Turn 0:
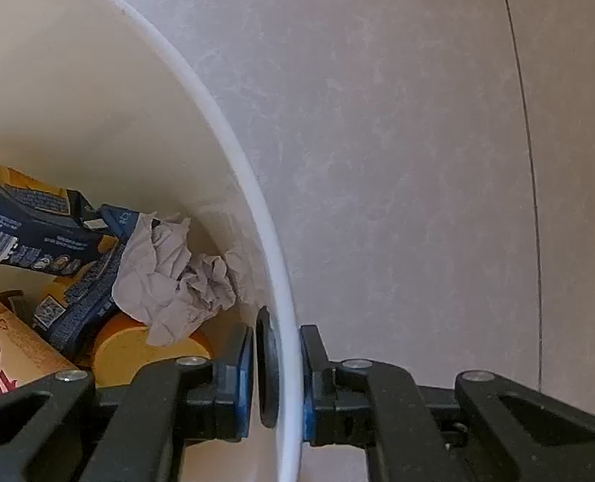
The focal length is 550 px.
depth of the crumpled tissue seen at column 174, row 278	11.4 inches.
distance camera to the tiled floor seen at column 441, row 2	16.1 inches.
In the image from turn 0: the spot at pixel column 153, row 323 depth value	11.3 inches.
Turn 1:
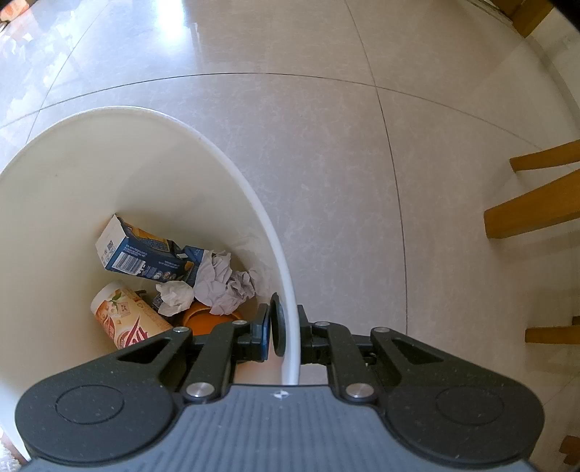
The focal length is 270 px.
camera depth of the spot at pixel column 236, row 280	10.9 inches.
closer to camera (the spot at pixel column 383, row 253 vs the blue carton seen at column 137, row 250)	The blue carton seen at column 137, row 250.
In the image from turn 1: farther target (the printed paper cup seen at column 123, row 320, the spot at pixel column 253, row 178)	The spot at pixel column 253, row 178.
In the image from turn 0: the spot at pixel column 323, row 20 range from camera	15.8 inches.
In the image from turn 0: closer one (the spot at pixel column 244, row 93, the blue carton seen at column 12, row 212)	The blue carton seen at column 12, row 212.
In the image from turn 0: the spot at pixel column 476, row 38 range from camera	16.1 inches.
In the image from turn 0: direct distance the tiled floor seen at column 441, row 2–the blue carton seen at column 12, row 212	14.2 inches.
